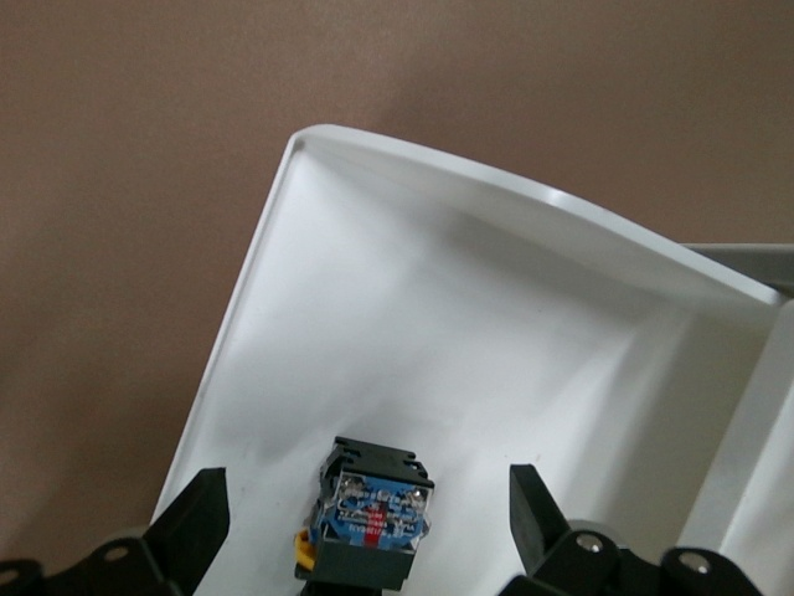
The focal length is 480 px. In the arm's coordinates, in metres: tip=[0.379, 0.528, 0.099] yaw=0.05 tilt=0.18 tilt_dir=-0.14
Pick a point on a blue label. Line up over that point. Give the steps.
Blue label: pixel (374, 514)
Going straight down, the gripper lands at: (368, 474)
Error right in the image ≈ -0.001 m
Error up in the image ≈ -0.002 m
Image right, in the arm's axes = (cos(yaw), sin(yaw)) = (cos(0.05), sin(0.05)) = (0.999, 0.050)
Image up, in the arm's axes = (-sin(yaw), cos(yaw)) = (-0.050, 0.999)
Move = error right * image right + error up * image up = -0.001 * (0.999, 0.050) + (-0.002) * (-0.050, 0.999) = (-0.001, -0.002) m
Target = tip + move = (0.379, 0.528) + (-0.001, -0.002) = (0.378, 0.526) m
Distance to move = sqrt((-0.001)^2 + (-0.002)^2) = 0.002 m
Lined up already (within 0.02 m)? 0.002 < 0.02, so yes
